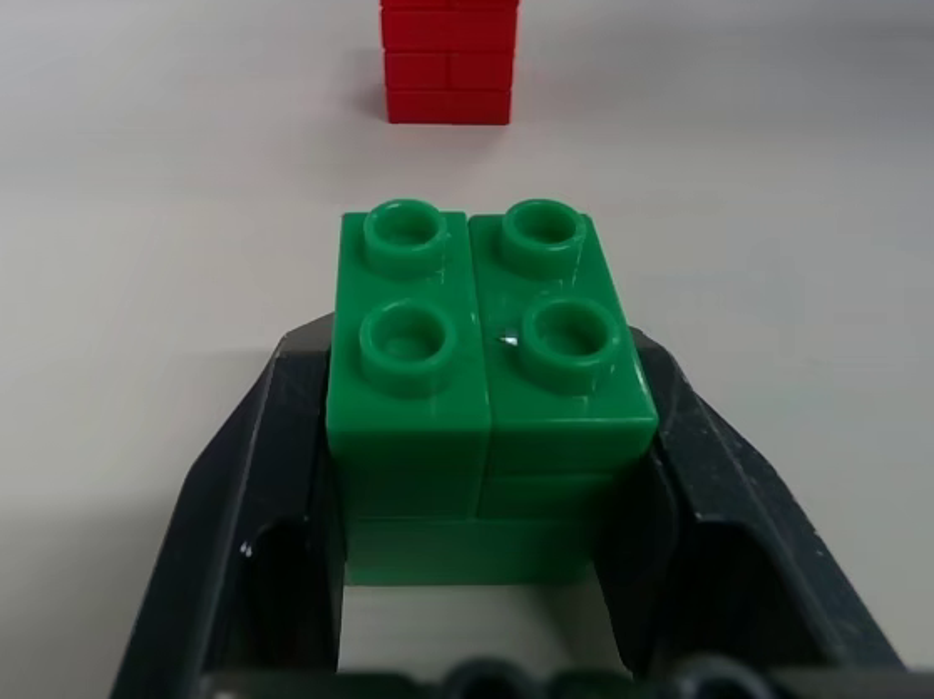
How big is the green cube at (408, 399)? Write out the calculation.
True span ≈ 3.7 cm
Opposite edges: (408, 201), (408, 517)
Span in pixels = 517 − 201 = 316 px
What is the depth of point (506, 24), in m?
0.148
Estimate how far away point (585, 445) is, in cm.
6.5
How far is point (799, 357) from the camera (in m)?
0.105
